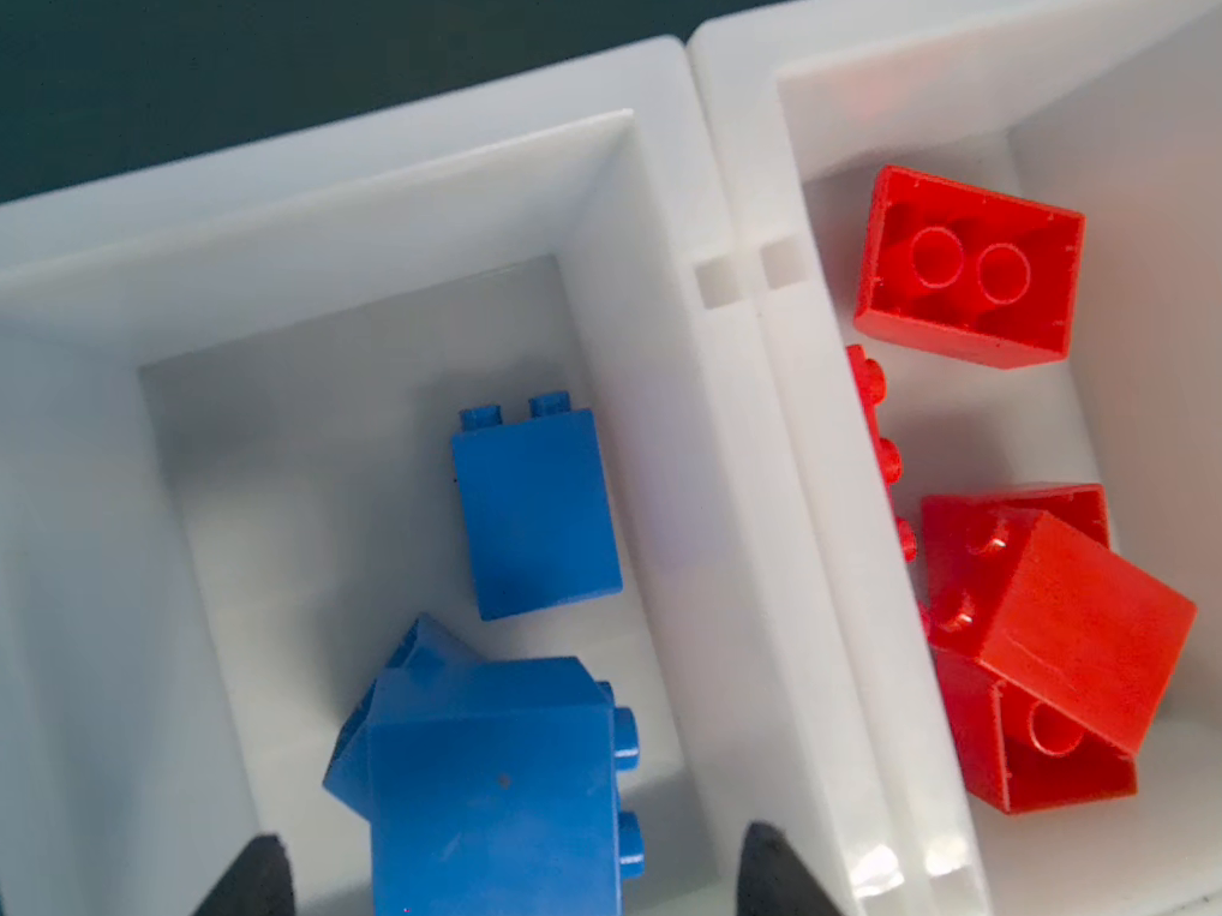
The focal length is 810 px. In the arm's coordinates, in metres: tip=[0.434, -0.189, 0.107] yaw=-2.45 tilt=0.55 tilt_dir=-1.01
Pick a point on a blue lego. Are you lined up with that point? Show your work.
Blue lego: at (544, 551)
Spot straight below the gripper: (487, 736)
Offset right in the picture: about 0.016 m
Offset up in the picture: about 0.021 m
Picture right, in the arm's axes = (cos(yaw), sin(yaw)) = (cos(-2.45), sin(-2.45)) = (-0.770, -0.638)
Picture up, in the arm's axes = (-sin(yaw), cos(yaw)) = (0.638, -0.770)
Move = offset right * picture right + offset up * picture up = 0.016 * (-0.770, -0.638) + 0.021 * (0.638, -0.770) = (0.001, -0.026) m
Goal = tip + move = (0.434, -0.189) + (0.001, -0.026) = (0.435, -0.215) m
Length of the move = sqrt(0.001^2 + (-0.026)^2) = 0.026 m
Lined up (within 0.02 m)? 0.026 >= 0.02, so no
